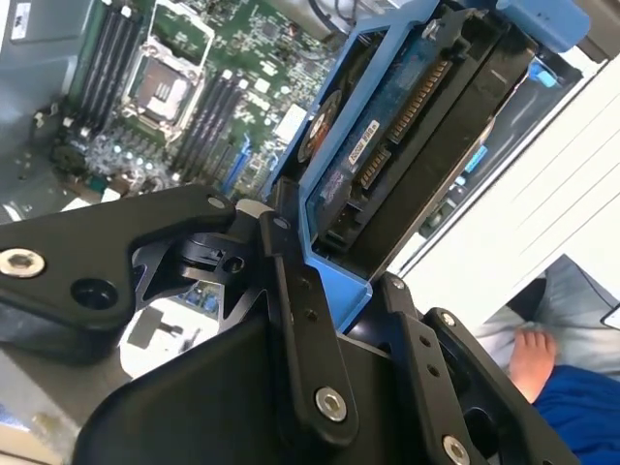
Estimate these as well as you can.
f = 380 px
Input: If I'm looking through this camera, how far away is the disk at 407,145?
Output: Maybe 10.8 centimetres.
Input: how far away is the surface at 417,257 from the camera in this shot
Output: 38.4 centimetres from the camera.
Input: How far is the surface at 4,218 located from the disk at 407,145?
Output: Around 41.9 centimetres.
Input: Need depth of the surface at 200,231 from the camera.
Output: 9.3 centimetres or so.
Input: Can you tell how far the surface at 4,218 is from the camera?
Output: 37.0 centimetres.
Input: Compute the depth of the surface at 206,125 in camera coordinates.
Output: Roughly 46.0 centimetres.
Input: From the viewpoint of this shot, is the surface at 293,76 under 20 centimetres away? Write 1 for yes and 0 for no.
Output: 0
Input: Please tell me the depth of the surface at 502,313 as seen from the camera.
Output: It's 98.0 centimetres away.
